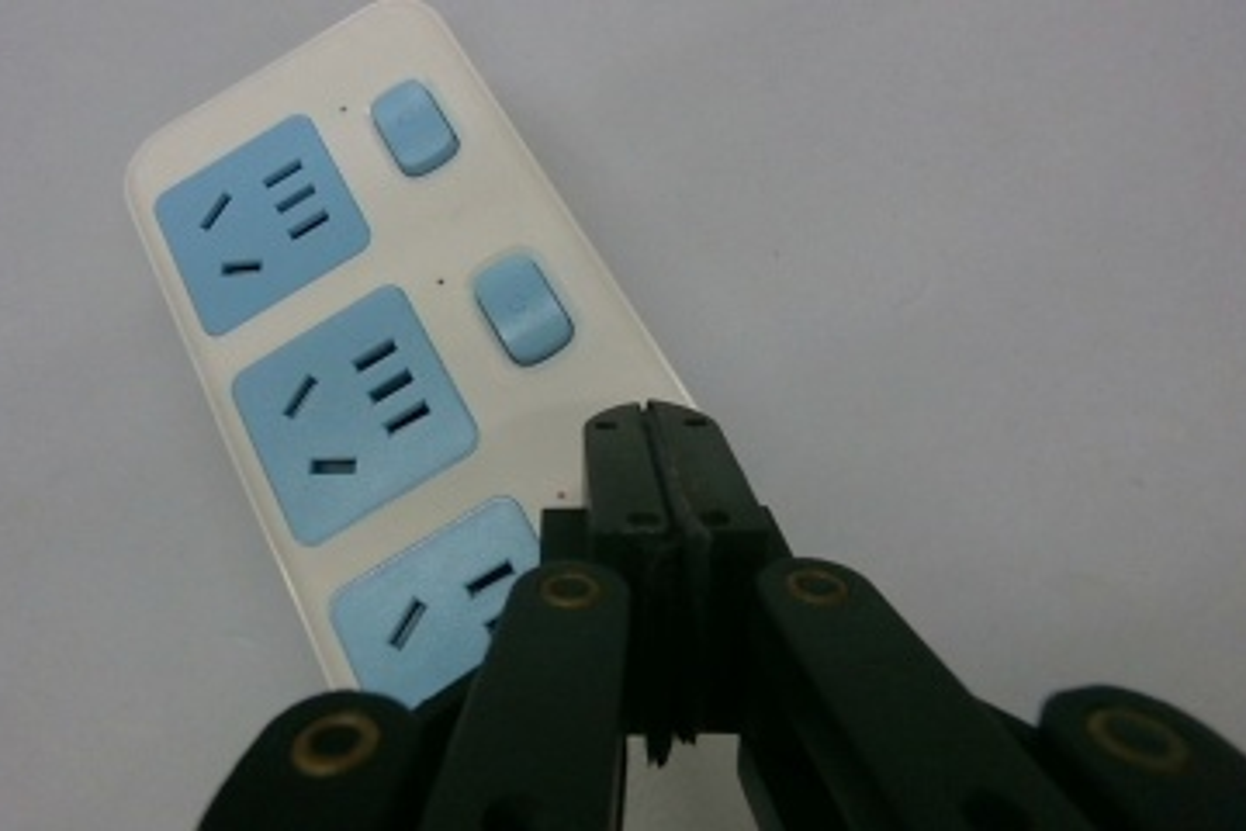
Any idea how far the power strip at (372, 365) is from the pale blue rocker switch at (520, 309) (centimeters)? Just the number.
2.7

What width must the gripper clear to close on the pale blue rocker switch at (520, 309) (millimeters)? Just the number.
11

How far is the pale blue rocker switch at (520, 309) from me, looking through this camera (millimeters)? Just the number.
123

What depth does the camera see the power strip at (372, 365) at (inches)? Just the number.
4.9

